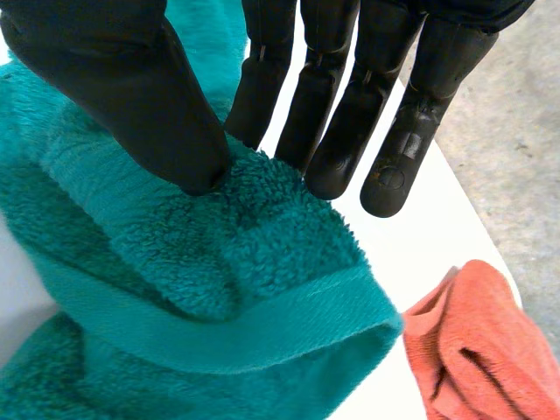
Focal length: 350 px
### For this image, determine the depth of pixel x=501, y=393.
about 23.3 cm

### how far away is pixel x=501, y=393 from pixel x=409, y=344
about 6.7 cm

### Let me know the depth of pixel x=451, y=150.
about 59.6 cm

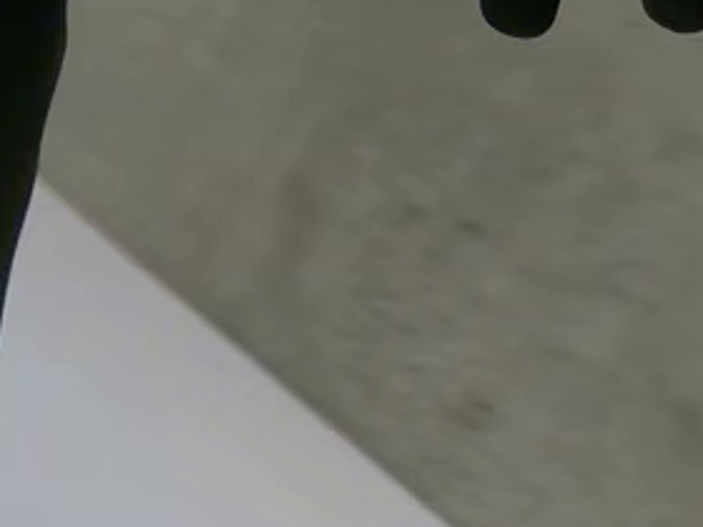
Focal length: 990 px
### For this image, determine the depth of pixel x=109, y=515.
about 42.7 cm

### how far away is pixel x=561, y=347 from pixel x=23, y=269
about 32.7 cm

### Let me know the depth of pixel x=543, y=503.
about 63.1 cm

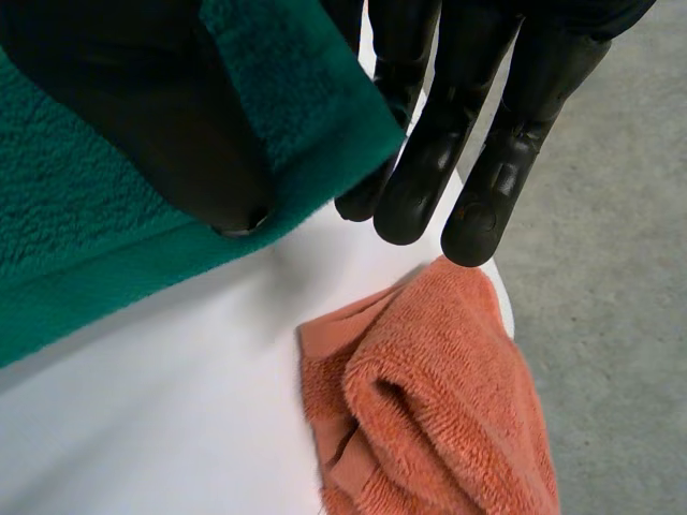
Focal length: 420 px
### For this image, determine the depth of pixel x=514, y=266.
about 55.1 cm

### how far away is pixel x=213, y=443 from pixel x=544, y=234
about 48.2 cm

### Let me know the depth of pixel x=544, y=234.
about 52.1 cm

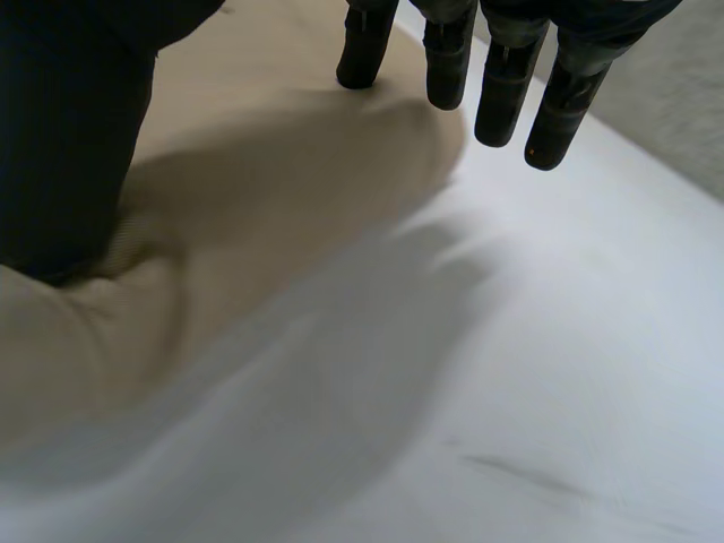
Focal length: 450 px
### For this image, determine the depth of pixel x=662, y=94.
about 49.4 cm

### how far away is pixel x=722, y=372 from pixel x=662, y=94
about 37.3 cm

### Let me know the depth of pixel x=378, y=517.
about 17.1 cm

